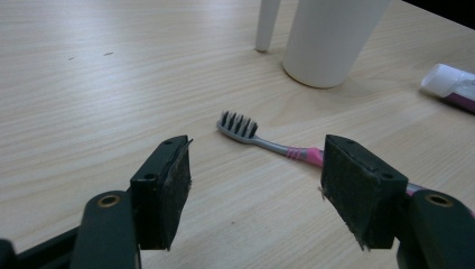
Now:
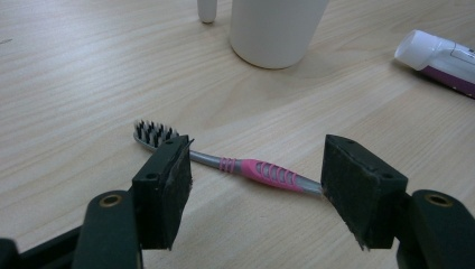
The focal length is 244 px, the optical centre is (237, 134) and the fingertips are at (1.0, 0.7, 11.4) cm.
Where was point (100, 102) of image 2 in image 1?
[182, 101]
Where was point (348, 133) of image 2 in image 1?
[388, 141]
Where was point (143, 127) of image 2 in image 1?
[228, 116]
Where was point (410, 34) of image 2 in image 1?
[435, 67]
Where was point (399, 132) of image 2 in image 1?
[433, 143]
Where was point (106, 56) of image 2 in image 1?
[183, 69]
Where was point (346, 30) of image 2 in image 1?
[377, 64]
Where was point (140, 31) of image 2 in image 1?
[208, 54]
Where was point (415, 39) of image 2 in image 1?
[439, 71]
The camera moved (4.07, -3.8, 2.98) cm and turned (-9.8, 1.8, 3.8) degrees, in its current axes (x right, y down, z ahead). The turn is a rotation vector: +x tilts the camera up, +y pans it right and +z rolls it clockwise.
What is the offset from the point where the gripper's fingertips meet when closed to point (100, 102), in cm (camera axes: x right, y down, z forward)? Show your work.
In image 1: (182, 101)
Lens distortion: small
Without the rotation = (182, 101) rotated by (9.8, -1.8, -3.8) degrees = (168, 61)
Shift in x = 168 - 100 = 68 px
Pixels from centre = 168 - 237 = -69 px
Depth = (focal length * move right - pixels from centre * move ahead) / shift = (244 * 4.07 - (-69) * 2.98) / 68 = (993.08 - (-205.62)) / 68 = 1198.7 / 68 = 17.6 cm
Right of the camera = (x - centre x) * depth / focal length = (100 - 237) * 17.6 / 244 = -9.9 cm
Down from the camera = (y - centre y) * depth / focal length = (102 - 134) * 17.6 / 244 = -2.3 cm
From the fingertips = (right, down, depth) - fingertips = (-9.9, -2.3, 17.6) - (1.0, 0.7, 11.4) = (-10.9, -3.0, 6.2) cm
Between the fingers? no
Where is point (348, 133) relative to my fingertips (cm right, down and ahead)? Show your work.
In image 1: (388, 141)
Lens distortion: small
Without the rotation = (388, 141) rotated by (9.8, -1.8, -3.8) degrees = (378, 90)
Shift in y = 90 - 133 = -43 px
Pixels from centre = 90 - 134 = -44 px
Depth = (focal length * move down - pixels from centre * move ahead) / shift = (244 * (-3.8) - (-44) * 2.98) / (-43) = (-927.2 - (-131.12)) / (-43) = -796.08 / (-43) = 18.5 cm
Right of the camera = (x - centre x) * depth / focal length = (348 - 237) * 18.5 / 244 = 8.4 cm
Down from the camera = (y - centre y) * depth / focal length = (133 - 134) * 18.5 / 244 = -0.1 cm
From the fingertips = (right, down, depth) - fingertips = (8.4, -0.1, 18.5) - (1.0, 0.7, 11.4) = (7.4, -0.8, 7.1) cm
Between the fingers? no
